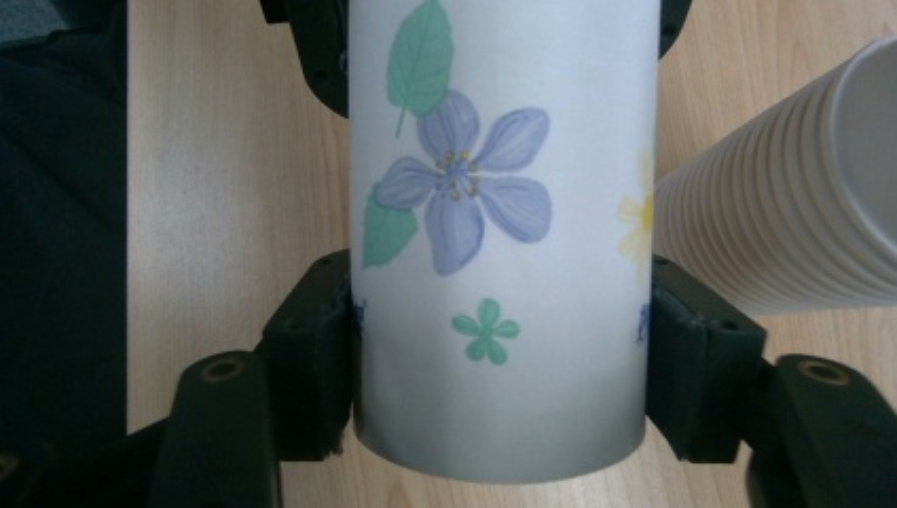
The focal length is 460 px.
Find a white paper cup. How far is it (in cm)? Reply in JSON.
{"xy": [502, 94], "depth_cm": 6.4}
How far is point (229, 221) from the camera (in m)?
0.20
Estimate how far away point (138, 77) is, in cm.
20.7
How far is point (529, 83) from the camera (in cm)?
6.3
